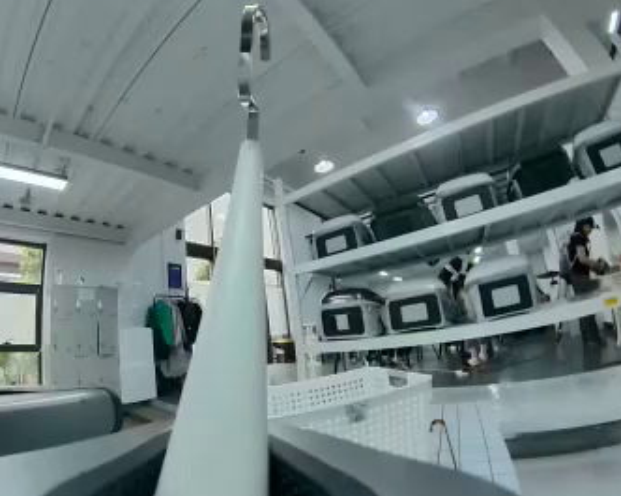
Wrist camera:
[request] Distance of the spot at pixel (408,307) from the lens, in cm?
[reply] approximately 133.8 centimeters
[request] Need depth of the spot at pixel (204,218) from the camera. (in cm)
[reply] approximately 529.7 centimeters
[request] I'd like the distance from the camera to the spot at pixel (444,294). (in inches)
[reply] approximately 51.8 inches
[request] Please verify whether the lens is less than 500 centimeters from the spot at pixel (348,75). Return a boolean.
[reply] true
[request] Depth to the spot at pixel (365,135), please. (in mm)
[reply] approximately 4801 millimeters
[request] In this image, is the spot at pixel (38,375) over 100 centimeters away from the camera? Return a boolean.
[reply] true
